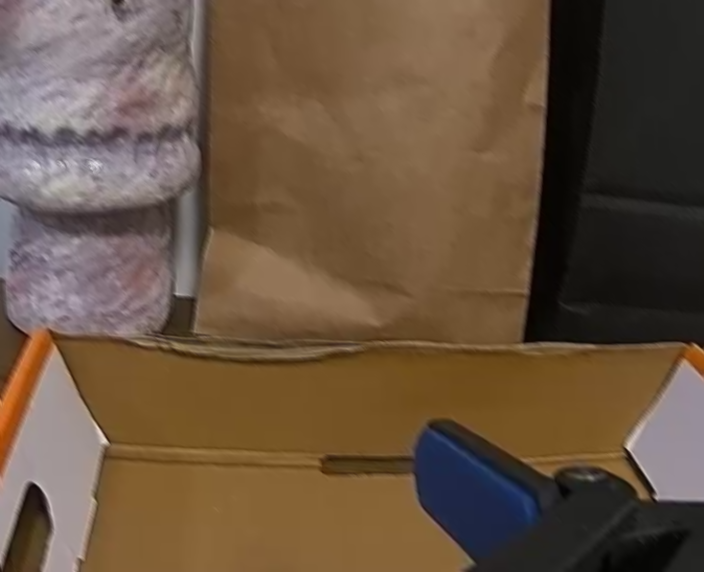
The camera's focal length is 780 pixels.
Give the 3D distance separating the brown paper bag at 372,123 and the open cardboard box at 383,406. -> roughly 0.169 m
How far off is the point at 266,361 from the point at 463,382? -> roughly 0.097 m
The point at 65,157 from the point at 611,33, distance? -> roughly 0.303 m
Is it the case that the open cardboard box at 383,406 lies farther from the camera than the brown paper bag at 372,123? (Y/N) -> N
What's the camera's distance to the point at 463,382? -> roughly 0.375 m
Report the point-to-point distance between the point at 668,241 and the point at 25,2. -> roughly 0.381 m
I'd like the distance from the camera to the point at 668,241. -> roughly 0.434 m
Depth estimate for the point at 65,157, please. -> roughly 0.389 m
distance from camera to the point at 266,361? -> roughly 0.354 m
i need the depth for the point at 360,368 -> roughly 0.363 m
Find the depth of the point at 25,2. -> roughly 0.355 m
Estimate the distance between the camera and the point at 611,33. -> roughly 0.392 m
